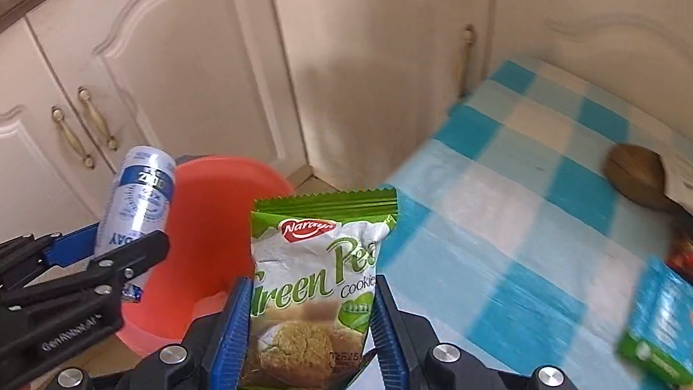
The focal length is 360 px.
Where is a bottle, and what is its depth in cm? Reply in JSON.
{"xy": [143, 185], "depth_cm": 19.6}
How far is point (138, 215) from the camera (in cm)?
18.7
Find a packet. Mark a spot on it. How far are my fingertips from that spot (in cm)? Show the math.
Where the fingertips would meet: at (317, 295), depth ≈ 12.9 cm
Packet: at (314, 245), depth ≈ 11.3 cm
Forward = object depth − fingertip depth = 11.3 − 12.9 = -1.6 cm
Right of the fingertips ≈ -0.1 cm
Down from the fingertips ≈ -2.1 cm
Total distance = √(forward² + right² + down²) = √((-1.6)² + (-0.1)² + (-2.1)²) = 2.6 cm
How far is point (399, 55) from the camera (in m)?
0.49
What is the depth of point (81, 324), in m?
0.11
